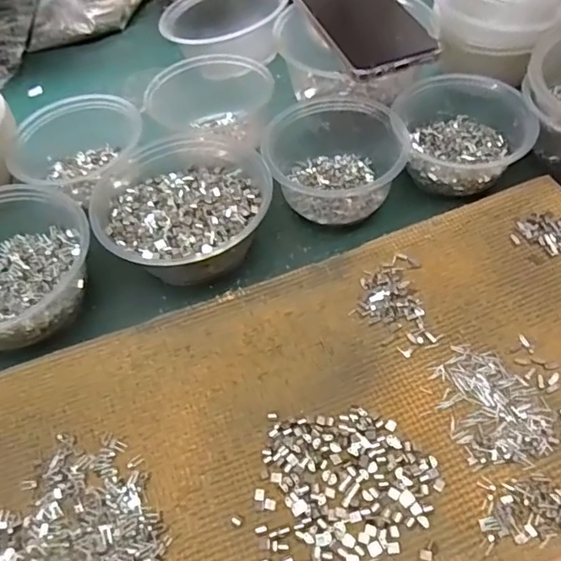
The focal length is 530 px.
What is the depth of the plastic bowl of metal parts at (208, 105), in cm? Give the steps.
Edges: (144, 91), (265, 117)
Real span ~ 11.8 cm
Span in pixels = sqrt((265 - 144)**2 + (117 - 91)**2) = 124 px
Depth = focal length * real span / span in pixels = 530 * 11.8 / 124 = 50.4 cm
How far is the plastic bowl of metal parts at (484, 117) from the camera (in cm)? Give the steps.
Edges: (400, 118), (537, 119)
Real span ~ 11.7 cm
Span in pixels = sqrt((537 - 400)**2 + (119 - 118)**2) = 137 px
Depth = focal length * real span / span in pixels = 530 * 11.7 / 137 = 45.3 cm
